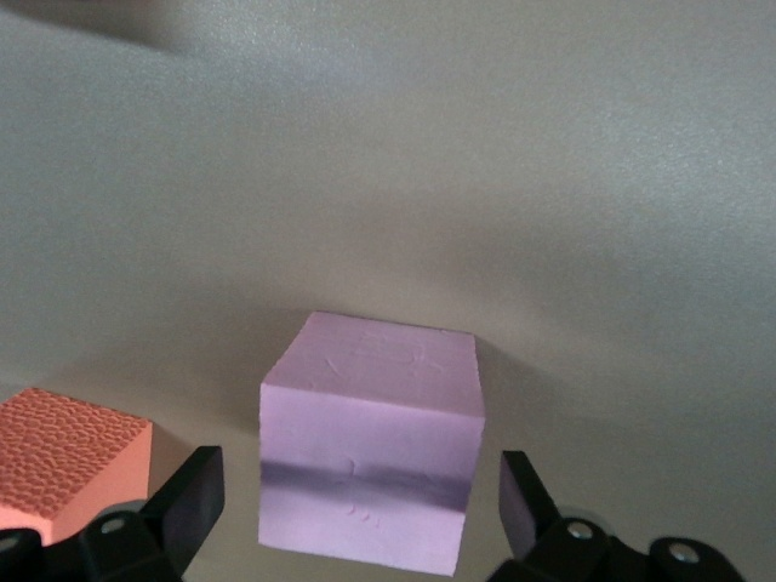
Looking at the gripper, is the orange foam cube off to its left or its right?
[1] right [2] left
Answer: [2] left
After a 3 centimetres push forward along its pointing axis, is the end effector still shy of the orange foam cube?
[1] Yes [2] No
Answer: [2] No
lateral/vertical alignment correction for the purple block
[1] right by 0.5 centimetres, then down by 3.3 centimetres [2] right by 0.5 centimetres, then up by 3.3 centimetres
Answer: [2] right by 0.5 centimetres, then up by 3.3 centimetres
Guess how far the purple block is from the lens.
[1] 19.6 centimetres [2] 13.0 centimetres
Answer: [2] 13.0 centimetres
